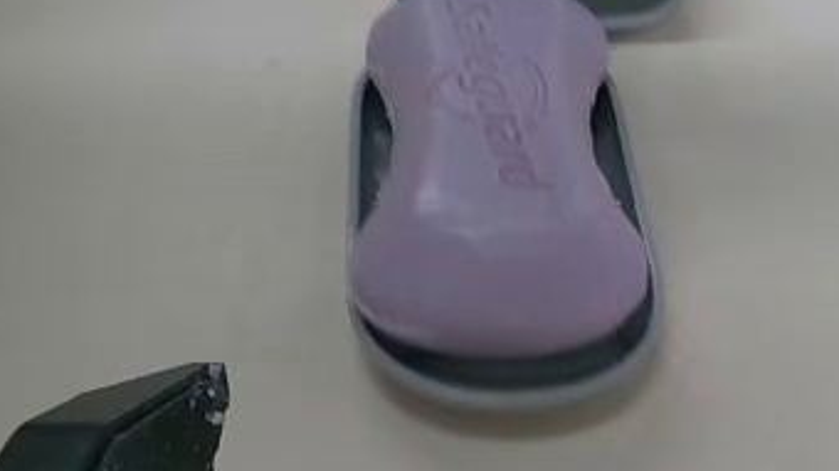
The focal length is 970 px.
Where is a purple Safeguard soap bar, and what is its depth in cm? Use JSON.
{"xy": [499, 255], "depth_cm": 15.3}
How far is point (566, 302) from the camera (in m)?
0.153
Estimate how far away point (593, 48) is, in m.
0.192
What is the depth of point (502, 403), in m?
0.152
